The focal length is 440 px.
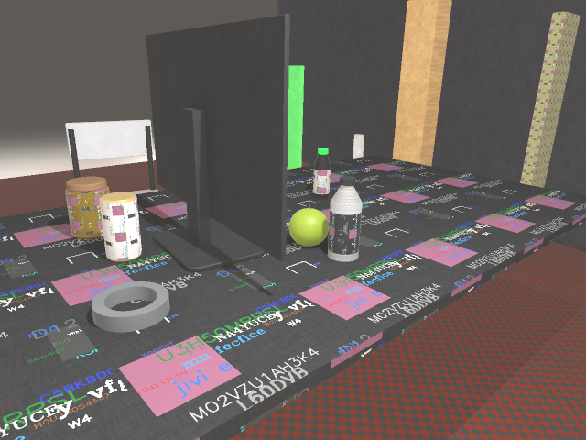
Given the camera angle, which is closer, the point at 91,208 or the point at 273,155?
the point at 273,155

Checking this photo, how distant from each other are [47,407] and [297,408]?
119.7cm

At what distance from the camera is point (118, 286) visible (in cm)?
69.9

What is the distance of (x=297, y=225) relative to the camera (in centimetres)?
90.5

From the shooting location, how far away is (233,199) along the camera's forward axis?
2.567ft

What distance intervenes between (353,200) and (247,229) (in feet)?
0.705

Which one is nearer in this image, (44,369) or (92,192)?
(44,369)

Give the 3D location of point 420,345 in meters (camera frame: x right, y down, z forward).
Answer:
(0.558, 0.546, 1.928)

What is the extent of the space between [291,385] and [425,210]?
0.796 meters

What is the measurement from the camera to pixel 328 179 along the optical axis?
49.99 inches

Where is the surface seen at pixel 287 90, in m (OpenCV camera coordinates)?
(-0.008, -0.178, 0.605)

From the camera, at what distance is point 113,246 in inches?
32.67

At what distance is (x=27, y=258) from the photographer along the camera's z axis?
848 millimetres

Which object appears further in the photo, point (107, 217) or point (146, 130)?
point (146, 130)

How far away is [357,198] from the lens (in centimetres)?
84.3

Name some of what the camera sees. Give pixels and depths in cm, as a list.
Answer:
- bottle (344, 222): 84.1 cm
- monitor (222, 137): 77.7 cm
- can (121, 226): 81.9 cm

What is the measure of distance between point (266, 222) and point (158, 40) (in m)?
0.523

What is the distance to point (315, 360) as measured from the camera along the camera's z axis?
0.570 meters
